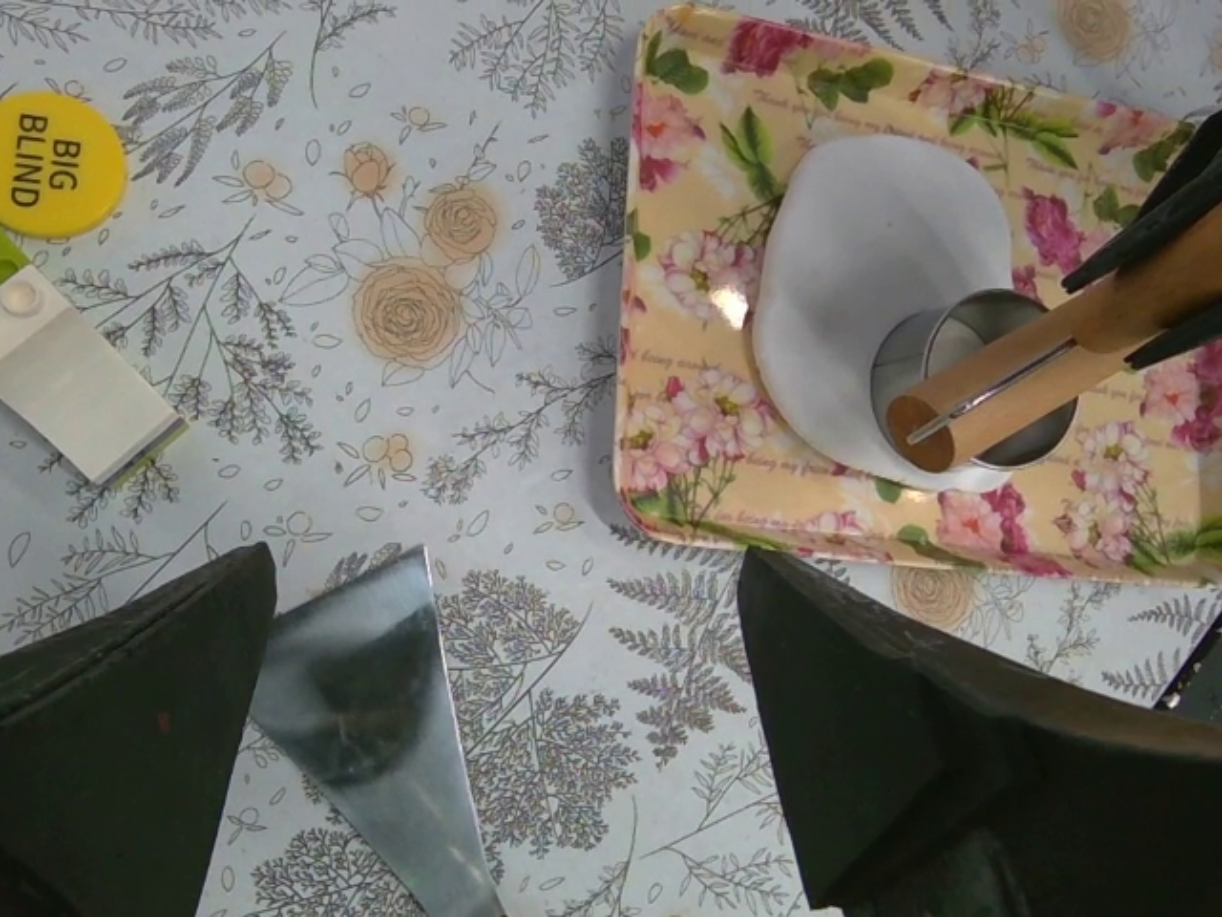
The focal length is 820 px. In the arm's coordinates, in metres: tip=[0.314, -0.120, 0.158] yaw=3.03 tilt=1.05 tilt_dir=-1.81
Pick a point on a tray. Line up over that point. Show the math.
Tray: pixel (1129, 511)
Where the gripper would land: (423, 587)
Error right in the picture ~ 0.309 m
Error up in the picture ~ 0.035 m
Picture right, in the arm's axes = (cos(yaw), sin(yaw)) = (cos(3.03), sin(3.03)) = (-0.994, 0.111)
Picture up, in the arm's axes = (-sin(yaw), cos(yaw)) = (-0.111, -0.994)
Move = error right * picture right + error up * picture up = 0.309 * (-0.994, 0.111) + 0.035 * (-0.111, -0.994) = (-0.311, 0.000) m
Target = tip + move = (0.314, -0.120) + (-0.311, 0.000) = (0.003, -0.120) m
Distance to move = sqrt((-0.311)**2 + 0.000**2) = 0.311 m
Lined up to begin with (within 0.02 m)? 0.311 >= 0.02, so no
